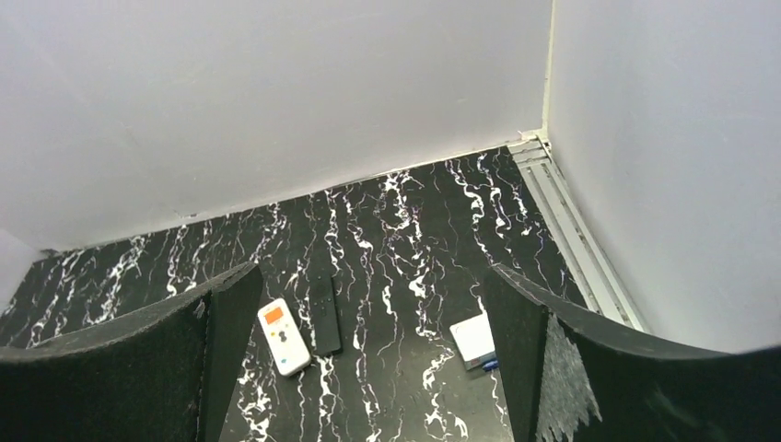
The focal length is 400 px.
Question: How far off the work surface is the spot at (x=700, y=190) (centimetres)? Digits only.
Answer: 22.8

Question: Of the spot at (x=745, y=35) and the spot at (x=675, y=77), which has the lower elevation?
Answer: spot at (x=675, y=77)

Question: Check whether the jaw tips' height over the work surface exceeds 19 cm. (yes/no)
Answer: yes

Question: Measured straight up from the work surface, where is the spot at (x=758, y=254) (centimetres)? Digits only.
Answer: 22.9

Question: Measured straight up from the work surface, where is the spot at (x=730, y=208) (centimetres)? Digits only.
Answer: 24.1

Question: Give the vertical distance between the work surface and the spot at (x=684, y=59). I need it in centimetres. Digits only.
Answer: 32.8

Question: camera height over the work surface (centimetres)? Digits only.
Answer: 55.9

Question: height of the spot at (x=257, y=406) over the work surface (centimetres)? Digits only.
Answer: 0.0

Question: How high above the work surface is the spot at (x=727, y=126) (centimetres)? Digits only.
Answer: 30.4

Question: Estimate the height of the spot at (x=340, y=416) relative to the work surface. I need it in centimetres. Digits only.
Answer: 0.0

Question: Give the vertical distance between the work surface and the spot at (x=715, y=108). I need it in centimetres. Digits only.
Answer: 30.9

